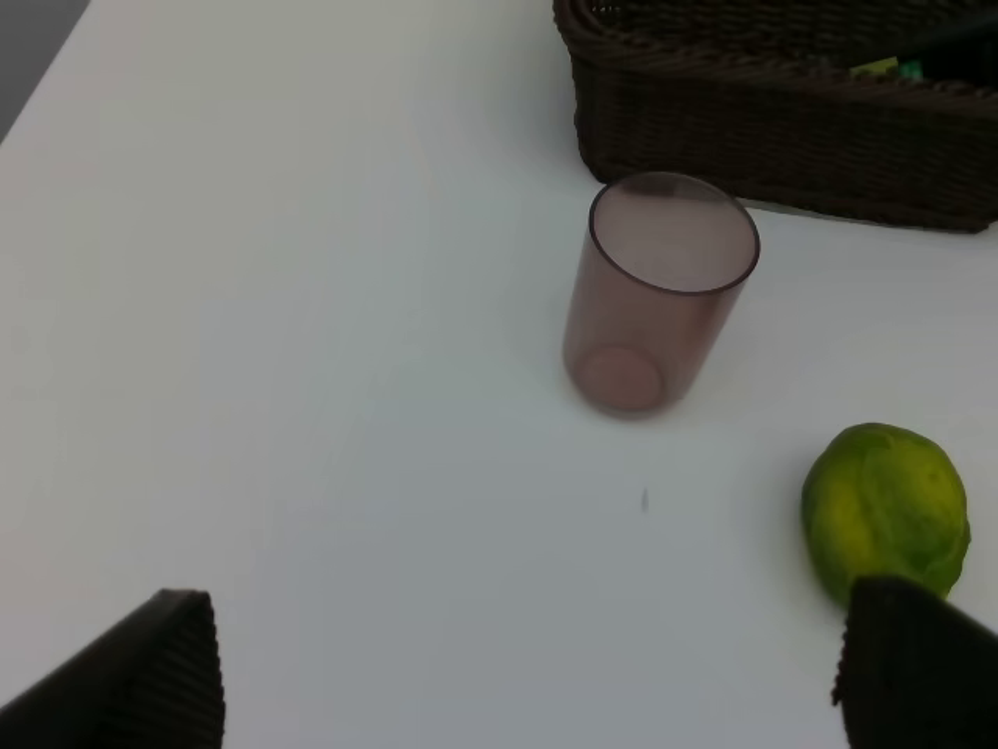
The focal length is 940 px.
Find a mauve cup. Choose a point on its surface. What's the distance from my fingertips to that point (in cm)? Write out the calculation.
Where the fingertips would meet: pixel (533, 612), depth ≈ 12.4 cm
Mauve cup: pixel (655, 297), depth ≈ 35.5 cm
Forward = object depth - fingertip depth = 35.5 - 12.4 = 23.1 cm
Right of the fingertips ≈ 5.2 cm
Down from the fingertips ≈ -6.2 cm
Distance = √(forward² + right² + down²) = √(23.1² + 5.2² + (-6.2)²) = 24.5 cm
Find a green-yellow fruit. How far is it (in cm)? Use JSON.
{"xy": [884, 507], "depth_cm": 36.0}
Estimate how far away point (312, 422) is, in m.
0.42
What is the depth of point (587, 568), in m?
0.39
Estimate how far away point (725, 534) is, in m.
0.41
